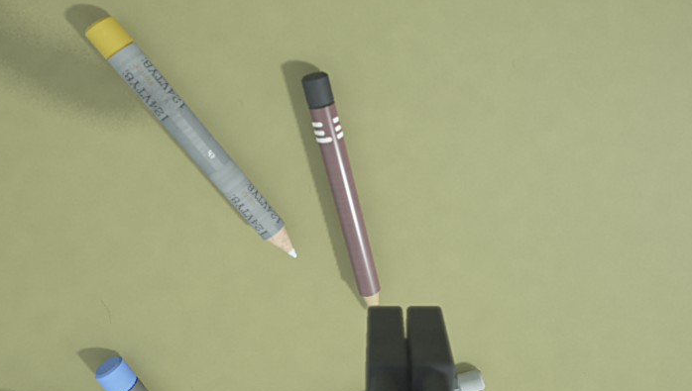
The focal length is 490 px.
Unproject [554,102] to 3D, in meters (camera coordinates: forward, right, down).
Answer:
(0.180, 0.078, -0.035)

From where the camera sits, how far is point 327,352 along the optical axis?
0.232m

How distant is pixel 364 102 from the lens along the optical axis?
18.1 cm

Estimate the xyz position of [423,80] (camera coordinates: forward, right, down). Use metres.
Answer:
(0.177, 0.028, -0.042)

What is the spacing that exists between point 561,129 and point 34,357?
250mm

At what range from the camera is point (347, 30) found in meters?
0.171

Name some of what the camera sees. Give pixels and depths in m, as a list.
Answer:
- pen (341,183): 0.184 m

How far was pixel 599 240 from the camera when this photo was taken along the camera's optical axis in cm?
20.5

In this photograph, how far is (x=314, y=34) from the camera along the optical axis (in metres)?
0.171

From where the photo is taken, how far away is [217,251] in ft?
0.685

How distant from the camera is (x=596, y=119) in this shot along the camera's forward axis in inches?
7.19

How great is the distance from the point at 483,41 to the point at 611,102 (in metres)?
0.055

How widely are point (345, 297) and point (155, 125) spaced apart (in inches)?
4.12

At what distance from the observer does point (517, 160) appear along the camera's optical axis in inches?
7.48
